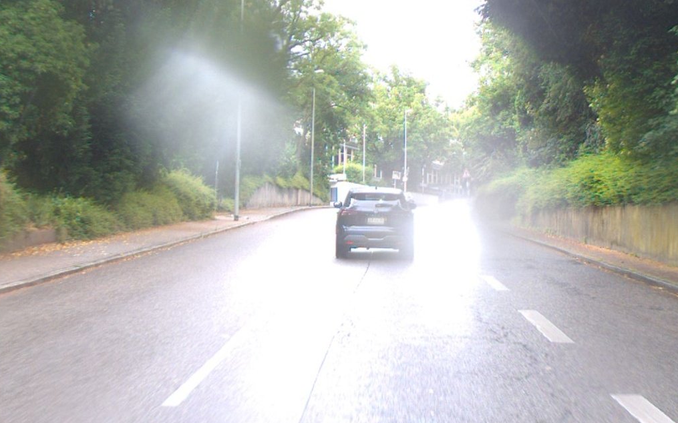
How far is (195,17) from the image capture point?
3317 cm

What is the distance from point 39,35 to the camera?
980 inches

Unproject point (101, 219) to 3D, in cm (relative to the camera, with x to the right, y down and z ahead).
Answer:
(-663, 21, 3087)

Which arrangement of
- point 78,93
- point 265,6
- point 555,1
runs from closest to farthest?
1. point 555,1
2. point 78,93
3. point 265,6

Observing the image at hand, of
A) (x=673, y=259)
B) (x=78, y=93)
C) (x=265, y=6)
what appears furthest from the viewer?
(x=265, y=6)

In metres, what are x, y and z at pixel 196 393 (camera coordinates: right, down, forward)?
(-1.07, 1.31, 8.27)

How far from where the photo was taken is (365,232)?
78.6 ft

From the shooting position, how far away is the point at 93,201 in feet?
104

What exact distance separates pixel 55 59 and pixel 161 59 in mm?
7266

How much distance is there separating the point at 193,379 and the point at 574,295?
8.54 metres

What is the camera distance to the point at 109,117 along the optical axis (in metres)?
31.1

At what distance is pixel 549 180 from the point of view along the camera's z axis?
39312 millimetres

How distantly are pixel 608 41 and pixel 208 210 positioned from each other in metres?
25.3

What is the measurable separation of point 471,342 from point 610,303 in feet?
15.5

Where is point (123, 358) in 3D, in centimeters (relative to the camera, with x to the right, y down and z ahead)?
(-198, 129, 1016)

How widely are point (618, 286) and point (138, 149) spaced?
772 inches

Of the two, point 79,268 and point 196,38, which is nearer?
point 79,268

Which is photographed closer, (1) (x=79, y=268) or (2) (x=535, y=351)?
(2) (x=535, y=351)

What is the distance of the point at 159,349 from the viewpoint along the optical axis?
10690mm

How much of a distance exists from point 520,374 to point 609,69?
15624mm

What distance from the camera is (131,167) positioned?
34542 mm

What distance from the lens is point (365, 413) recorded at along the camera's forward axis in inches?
293

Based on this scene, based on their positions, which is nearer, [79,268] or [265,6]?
[79,268]
